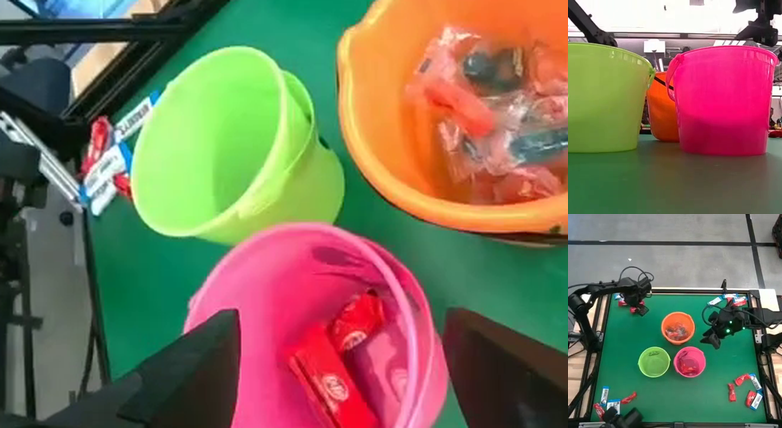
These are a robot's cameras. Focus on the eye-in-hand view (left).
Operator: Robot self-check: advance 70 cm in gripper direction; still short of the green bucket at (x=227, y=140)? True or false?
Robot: false
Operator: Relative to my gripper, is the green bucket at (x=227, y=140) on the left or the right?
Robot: left
